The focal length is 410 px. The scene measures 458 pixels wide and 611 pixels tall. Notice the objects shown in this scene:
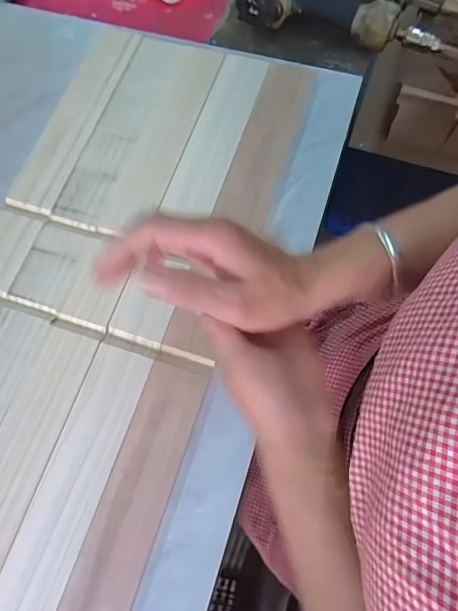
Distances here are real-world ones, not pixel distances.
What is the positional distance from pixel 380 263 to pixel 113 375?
0.26 m

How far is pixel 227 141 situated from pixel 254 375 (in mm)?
307

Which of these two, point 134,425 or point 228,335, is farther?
point 134,425

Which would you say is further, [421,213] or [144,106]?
[144,106]

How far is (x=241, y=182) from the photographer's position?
461mm

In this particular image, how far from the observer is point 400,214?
1.029 feet

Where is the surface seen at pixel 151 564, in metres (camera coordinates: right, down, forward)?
(-0.065, 0.218, 0.370)

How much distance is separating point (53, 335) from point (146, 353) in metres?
0.10

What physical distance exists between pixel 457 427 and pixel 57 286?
1.272ft

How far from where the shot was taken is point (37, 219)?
0.46m

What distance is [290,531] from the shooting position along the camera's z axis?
262mm

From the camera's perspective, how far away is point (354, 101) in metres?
0.47

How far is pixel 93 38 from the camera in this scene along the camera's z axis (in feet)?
1.69

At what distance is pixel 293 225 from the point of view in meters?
0.44

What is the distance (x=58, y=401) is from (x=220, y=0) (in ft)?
1.94

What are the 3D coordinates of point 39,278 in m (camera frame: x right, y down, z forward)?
(-0.197, -0.030, 0.440)

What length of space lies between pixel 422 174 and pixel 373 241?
552 mm

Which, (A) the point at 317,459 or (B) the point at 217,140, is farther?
(B) the point at 217,140

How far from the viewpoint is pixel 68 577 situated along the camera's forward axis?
36.9cm

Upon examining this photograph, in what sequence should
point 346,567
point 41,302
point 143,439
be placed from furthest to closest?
point 41,302 > point 143,439 > point 346,567

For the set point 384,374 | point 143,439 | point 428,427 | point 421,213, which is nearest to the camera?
point 428,427

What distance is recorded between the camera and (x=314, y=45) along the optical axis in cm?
50.9

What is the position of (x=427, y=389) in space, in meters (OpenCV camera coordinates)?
(0.088, 0.037, 0.182)
